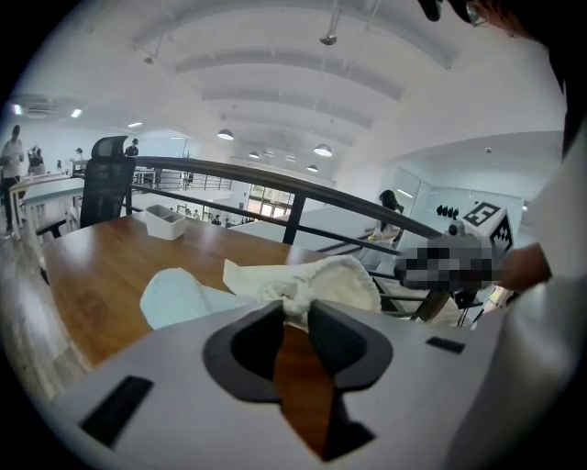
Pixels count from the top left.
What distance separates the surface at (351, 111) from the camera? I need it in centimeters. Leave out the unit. 295.0
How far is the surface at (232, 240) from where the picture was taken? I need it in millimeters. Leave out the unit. 490
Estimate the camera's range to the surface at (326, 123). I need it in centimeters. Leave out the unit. 373.9
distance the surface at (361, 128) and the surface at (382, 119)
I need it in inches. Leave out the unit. 33.5
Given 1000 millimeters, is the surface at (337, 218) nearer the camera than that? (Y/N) N
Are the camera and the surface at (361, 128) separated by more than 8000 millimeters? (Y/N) N
